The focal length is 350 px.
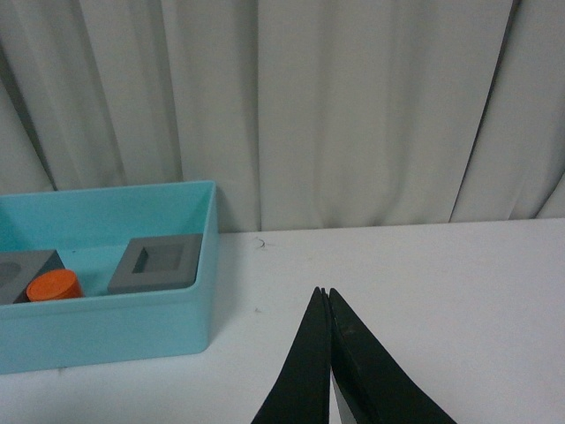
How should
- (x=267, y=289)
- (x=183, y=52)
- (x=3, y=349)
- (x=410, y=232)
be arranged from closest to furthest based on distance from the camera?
(x=3, y=349), (x=183, y=52), (x=267, y=289), (x=410, y=232)

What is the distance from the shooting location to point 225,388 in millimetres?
354

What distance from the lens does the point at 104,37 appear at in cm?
41.0

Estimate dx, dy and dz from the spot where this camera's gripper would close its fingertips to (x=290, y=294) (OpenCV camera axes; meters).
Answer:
(0.003, 0.081, 0.366)

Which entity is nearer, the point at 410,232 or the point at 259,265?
the point at 259,265

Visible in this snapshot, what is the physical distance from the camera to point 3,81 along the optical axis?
0.46m

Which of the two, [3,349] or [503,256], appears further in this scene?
[503,256]

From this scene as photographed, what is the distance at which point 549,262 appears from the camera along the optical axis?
20.04 inches

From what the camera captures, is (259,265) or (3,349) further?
(259,265)

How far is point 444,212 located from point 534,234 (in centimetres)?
14.7

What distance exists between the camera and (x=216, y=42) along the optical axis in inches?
16.77

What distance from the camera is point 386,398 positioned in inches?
2.42

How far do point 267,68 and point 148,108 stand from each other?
0.17m

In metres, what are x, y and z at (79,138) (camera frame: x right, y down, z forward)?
(-0.280, -0.108, 0.481)

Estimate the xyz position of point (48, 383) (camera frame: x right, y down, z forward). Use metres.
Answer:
(-0.243, 0.173, 0.360)

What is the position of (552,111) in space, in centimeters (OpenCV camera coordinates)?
(36.7, -14.3, 47.5)

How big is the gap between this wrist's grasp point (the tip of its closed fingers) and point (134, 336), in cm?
31.9

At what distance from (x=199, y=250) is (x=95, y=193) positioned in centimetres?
21.9

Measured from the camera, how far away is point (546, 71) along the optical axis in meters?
0.44

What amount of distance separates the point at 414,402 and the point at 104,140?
538 mm

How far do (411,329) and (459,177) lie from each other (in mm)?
256

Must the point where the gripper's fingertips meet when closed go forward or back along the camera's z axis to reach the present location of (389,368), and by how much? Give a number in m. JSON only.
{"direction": "back", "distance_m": 0.032}

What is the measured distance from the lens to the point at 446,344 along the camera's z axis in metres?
0.40

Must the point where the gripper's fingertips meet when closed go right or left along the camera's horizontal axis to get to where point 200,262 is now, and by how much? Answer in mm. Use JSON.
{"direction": "left", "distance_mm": 93}

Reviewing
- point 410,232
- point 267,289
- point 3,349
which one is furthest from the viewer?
point 410,232

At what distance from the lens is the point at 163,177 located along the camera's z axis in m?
0.53

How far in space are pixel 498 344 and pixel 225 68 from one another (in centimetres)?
46.2
